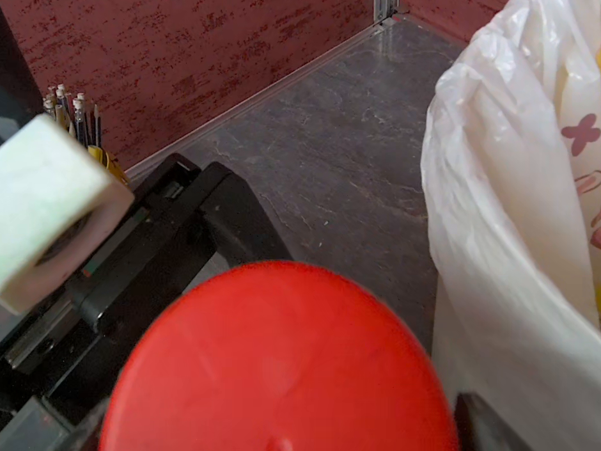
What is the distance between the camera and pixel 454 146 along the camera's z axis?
0.175 m

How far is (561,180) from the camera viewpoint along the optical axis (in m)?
0.208

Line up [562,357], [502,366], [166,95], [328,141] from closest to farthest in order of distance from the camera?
1. [562,357]
2. [502,366]
3. [328,141]
4. [166,95]

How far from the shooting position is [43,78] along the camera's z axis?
1.715ft

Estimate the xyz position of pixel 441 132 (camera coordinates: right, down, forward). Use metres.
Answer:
(0.063, -0.040, 0.194)

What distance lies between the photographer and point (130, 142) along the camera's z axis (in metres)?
0.657

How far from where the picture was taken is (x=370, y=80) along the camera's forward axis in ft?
2.174

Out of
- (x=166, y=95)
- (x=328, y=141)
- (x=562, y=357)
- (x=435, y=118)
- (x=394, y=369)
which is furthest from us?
(x=166, y=95)

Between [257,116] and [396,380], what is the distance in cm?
61.0

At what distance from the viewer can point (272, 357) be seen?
2.93 inches

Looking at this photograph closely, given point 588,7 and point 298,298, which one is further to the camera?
point 588,7

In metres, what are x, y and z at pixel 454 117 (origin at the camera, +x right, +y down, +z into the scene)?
(0.065, -0.044, 0.181)

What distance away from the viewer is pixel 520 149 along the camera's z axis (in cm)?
20.2

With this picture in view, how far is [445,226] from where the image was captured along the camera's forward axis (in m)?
0.210

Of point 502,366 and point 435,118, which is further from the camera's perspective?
point 435,118

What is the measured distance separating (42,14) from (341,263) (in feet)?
1.458

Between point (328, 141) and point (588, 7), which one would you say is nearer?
point (588, 7)

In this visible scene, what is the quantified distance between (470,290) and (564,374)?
0.049m

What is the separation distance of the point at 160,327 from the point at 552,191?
20.1 cm

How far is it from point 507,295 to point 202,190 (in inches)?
4.70

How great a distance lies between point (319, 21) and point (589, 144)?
1.885 ft

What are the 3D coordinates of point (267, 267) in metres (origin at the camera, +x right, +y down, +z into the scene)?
(-0.006, 0.007, 0.080)

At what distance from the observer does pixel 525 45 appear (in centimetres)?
22.2
